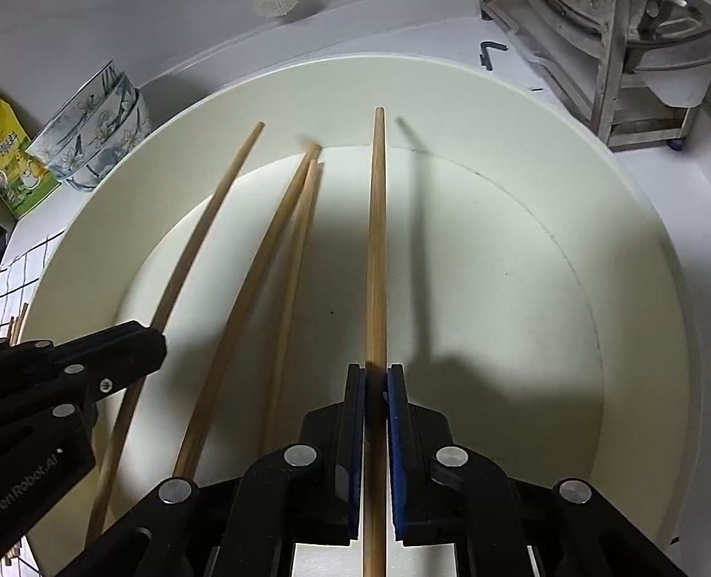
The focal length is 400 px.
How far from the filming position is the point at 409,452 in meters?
0.081

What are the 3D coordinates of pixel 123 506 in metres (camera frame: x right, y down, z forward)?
(-0.124, 0.114, 0.158)

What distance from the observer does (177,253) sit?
22.2cm

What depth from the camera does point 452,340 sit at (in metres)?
0.155

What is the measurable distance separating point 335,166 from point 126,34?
30.8 centimetres

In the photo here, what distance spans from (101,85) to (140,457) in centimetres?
28.6

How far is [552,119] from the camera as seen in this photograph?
0.123 metres

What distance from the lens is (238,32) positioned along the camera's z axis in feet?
1.046

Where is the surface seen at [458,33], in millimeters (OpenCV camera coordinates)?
(91, -232, 297)

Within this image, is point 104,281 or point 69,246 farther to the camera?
point 104,281

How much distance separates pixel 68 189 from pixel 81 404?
43.1 cm

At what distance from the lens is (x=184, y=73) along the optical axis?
1.127 feet

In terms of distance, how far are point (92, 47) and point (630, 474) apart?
523mm

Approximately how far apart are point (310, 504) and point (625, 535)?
6.0cm

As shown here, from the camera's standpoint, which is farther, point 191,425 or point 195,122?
point 195,122

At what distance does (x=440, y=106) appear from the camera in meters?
0.169

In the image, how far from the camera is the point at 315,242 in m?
0.194

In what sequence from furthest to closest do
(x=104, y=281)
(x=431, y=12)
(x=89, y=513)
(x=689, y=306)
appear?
1. (x=431, y=12)
2. (x=104, y=281)
3. (x=89, y=513)
4. (x=689, y=306)

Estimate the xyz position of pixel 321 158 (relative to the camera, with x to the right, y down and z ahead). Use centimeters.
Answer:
(-2.0, -7.4, 21.8)

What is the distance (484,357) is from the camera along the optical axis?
0.147 meters

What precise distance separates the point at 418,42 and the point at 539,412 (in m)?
0.320

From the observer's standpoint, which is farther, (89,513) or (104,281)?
(104,281)

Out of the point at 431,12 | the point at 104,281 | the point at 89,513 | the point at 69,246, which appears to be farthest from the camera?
the point at 431,12
